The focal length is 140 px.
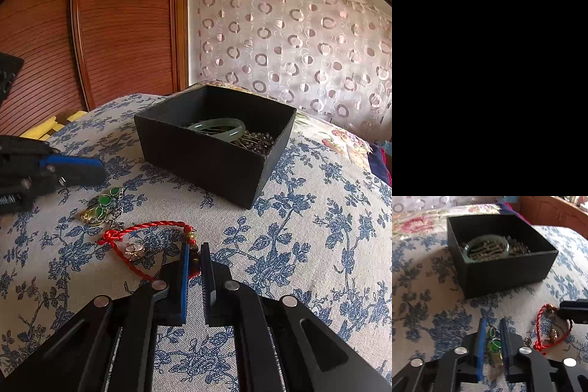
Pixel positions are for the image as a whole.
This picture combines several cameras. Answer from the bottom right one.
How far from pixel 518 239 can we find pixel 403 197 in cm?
195.4

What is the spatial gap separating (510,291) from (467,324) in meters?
0.074

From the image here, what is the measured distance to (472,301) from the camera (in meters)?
0.175

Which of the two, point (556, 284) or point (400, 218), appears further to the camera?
point (400, 218)

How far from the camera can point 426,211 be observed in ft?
3.463

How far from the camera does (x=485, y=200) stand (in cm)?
184.8

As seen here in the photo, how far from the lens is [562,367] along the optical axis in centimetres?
6.4

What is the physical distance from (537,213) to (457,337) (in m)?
1.778

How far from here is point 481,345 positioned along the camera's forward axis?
0.084m

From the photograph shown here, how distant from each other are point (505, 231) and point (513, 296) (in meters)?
0.140

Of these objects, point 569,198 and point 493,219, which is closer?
point 493,219

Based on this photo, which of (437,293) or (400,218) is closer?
(437,293)

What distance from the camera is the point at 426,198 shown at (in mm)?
1480

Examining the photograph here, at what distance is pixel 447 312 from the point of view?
161 mm

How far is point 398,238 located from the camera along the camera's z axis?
74.6 cm

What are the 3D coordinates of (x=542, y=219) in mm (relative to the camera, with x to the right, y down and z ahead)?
(609, -874, 1445)

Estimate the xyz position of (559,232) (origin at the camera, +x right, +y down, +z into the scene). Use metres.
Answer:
(0.203, -0.178, 0.357)

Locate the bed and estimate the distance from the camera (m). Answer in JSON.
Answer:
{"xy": [399, 280], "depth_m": 0.181}
